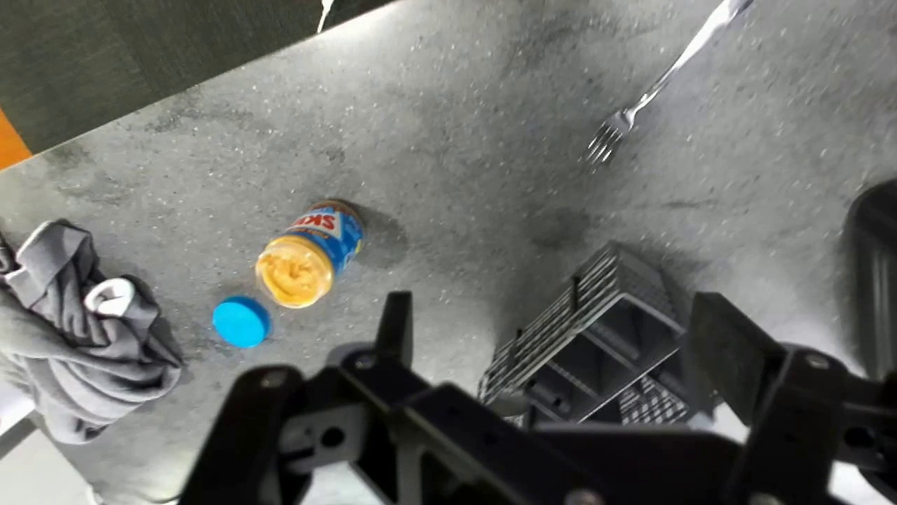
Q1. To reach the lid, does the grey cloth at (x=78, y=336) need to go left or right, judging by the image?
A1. right

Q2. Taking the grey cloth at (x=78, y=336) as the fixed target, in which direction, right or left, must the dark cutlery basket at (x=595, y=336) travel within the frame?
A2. left

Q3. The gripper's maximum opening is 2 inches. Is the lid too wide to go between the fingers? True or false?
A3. true

